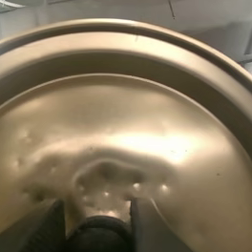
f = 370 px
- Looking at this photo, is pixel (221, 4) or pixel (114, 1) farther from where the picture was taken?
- pixel (221, 4)
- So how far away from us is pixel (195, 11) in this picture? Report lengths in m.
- 2.03 m
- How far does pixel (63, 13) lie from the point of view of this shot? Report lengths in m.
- 2.09 m
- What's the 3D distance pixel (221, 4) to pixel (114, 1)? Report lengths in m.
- 0.83 m
